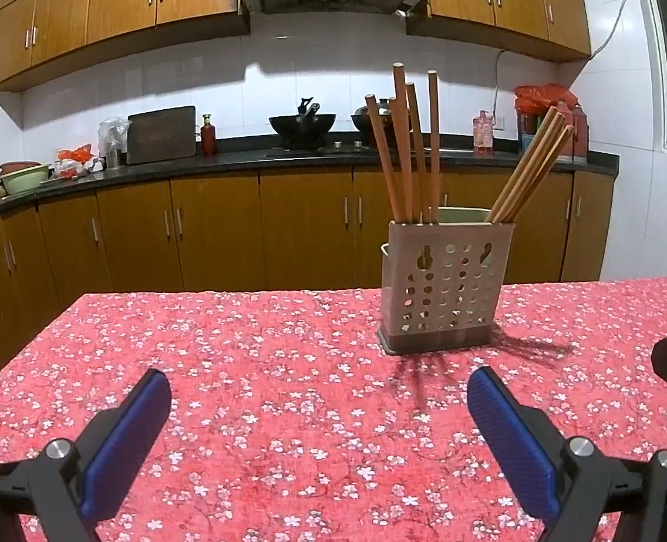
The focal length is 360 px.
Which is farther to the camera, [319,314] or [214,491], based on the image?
[319,314]

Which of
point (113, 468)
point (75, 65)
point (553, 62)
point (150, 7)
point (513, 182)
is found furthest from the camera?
point (553, 62)

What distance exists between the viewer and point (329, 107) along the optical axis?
1.853 meters

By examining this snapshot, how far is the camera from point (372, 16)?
1691 mm

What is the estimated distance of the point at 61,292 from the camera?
146.5 cm

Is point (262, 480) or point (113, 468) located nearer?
point (113, 468)

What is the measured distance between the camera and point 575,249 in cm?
168.4

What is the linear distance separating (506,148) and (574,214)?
650 millimetres

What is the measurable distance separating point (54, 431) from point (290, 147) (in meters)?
1.593

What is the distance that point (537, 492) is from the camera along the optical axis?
0.208 ft

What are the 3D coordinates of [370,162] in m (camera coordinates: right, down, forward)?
(0.155, -0.443, 1.434)

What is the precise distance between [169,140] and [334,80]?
0.974m

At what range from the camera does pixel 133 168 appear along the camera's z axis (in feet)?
5.168

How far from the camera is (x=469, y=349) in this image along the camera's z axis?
38.3cm

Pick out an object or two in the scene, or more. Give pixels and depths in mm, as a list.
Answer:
- red floral tablecloth (263, 407): 300 mm
- perforated metal utensil holder (444, 285): 353 mm

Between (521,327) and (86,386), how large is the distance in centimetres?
51.6

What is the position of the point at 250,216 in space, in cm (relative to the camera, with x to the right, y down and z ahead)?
(-34.3, -22.7, 145.7)

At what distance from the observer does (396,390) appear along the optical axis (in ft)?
1.051
